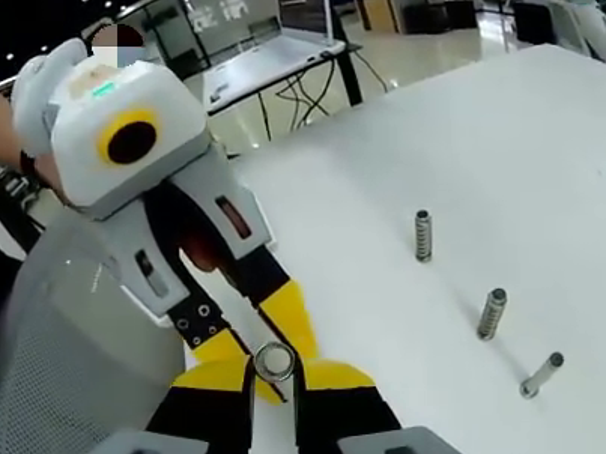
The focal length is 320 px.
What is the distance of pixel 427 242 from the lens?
0.286 metres

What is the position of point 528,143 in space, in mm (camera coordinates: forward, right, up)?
(384, 347, 122)

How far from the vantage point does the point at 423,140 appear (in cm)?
46.8

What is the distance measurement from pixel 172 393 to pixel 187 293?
6.9 cm

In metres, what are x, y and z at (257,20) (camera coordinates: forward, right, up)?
(4.852, -0.725, 3.738)

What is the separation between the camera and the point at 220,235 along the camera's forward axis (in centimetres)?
15.3

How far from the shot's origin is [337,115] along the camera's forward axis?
0.627 meters

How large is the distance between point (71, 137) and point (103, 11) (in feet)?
19.627

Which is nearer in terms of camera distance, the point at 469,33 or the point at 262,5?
the point at 469,33

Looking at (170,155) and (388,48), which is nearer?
(170,155)

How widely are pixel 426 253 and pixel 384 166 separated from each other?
0.186 m

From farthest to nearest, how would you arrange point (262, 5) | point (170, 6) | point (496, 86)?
point (262, 5) → point (170, 6) → point (496, 86)

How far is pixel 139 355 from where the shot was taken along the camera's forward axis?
322mm

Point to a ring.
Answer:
[274,363]

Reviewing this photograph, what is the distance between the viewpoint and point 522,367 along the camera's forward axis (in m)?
0.194

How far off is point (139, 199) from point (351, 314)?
0.697ft

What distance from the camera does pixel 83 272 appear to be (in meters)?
0.308

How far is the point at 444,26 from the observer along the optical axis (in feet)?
12.473
